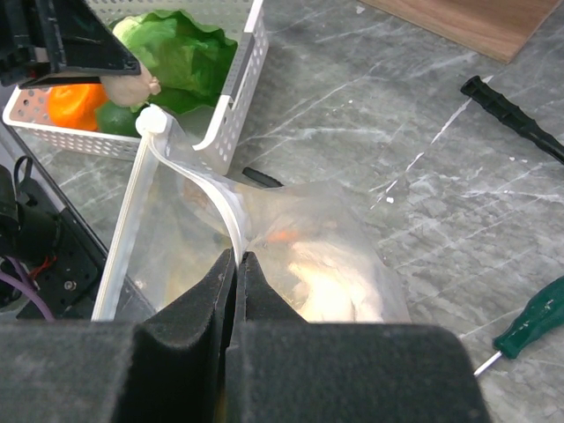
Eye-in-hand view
Pixel column 142, row 248 appears at a camera distance of 22 cm.
The estimated depth of pixel column 513, row 135 from the camera is 40 cm.
The distance between the lens and pixel column 149, row 270 is 23 cm.
The photo places pixel column 429, row 187 at a depth of 39 cm.
The distance between the lens and pixel column 522, row 88 is 41 cm.
The estimated depth of pixel column 120, row 288 from the camera is 22 cm.
